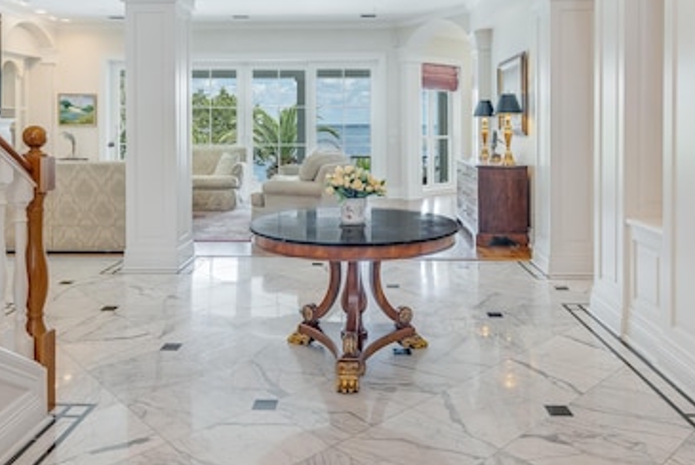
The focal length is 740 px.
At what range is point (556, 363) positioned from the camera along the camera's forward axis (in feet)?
12.2

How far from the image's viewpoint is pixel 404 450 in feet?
8.81

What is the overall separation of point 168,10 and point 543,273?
3.65 m

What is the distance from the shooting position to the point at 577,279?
569 centimetres

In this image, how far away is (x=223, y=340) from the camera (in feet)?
13.5

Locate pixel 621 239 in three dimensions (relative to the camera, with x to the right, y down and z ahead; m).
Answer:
(1.52, 0.03, 4.13)

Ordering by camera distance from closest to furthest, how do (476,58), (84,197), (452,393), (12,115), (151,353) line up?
(452,393)
(151,353)
(84,197)
(476,58)
(12,115)

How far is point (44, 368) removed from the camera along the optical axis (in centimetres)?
300

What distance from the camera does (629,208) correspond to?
13.4 ft

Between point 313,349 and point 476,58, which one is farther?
point 476,58

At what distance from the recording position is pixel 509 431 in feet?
9.39

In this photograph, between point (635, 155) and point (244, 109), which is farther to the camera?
point (244, 109)

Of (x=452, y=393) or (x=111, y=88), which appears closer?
(x=452, y=393)

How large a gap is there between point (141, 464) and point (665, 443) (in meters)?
1.88

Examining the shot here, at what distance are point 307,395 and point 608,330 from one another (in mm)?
1955

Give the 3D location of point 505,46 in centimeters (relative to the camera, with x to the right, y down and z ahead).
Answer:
(167, -197, 782)

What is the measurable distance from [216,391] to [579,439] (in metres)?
1.53

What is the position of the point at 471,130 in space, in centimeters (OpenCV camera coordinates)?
(202, -167, 1209)

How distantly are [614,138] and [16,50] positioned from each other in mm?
9197

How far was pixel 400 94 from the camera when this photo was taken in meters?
11.5

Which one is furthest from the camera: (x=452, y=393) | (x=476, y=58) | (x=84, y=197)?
(x=476, y=58)

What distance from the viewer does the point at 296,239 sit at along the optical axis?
10.9 ft

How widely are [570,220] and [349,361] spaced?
300cm
